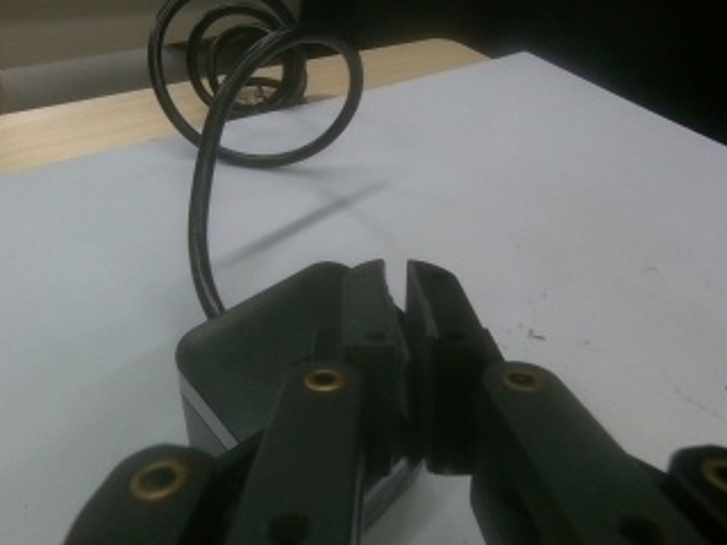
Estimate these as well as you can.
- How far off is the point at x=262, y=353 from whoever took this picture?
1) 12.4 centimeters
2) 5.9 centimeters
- 1)
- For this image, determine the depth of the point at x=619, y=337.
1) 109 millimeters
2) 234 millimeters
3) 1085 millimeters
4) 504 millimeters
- 2)
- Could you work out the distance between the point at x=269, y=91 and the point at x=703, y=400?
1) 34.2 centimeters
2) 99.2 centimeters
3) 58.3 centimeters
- 1)
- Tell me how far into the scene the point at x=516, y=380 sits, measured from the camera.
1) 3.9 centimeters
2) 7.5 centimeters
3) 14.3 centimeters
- 2)
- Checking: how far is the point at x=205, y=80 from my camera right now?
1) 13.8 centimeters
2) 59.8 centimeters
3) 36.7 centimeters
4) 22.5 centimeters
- 3)
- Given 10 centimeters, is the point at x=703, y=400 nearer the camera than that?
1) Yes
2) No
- 2)
